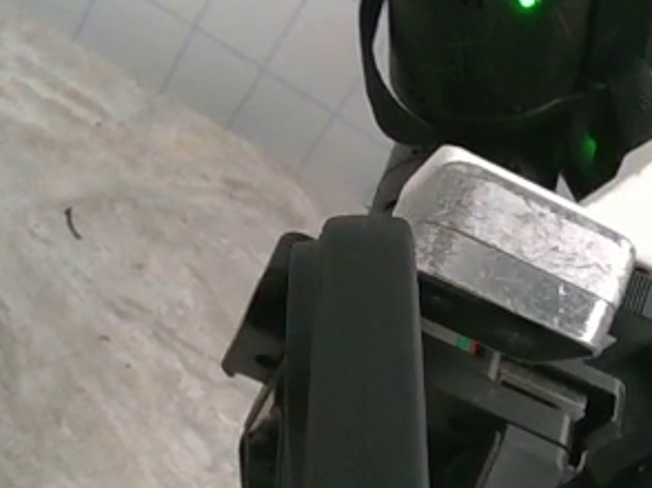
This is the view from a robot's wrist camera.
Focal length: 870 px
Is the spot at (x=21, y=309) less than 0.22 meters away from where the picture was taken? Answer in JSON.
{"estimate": false}
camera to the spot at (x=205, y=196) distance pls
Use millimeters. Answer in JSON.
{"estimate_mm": 613}
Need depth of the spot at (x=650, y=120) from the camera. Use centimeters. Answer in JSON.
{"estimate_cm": 25.5}
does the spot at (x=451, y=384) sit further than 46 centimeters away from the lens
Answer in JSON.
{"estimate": false}
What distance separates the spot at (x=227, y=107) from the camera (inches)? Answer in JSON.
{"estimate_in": 29.8}
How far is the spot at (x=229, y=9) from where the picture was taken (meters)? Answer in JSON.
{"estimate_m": 0.709}
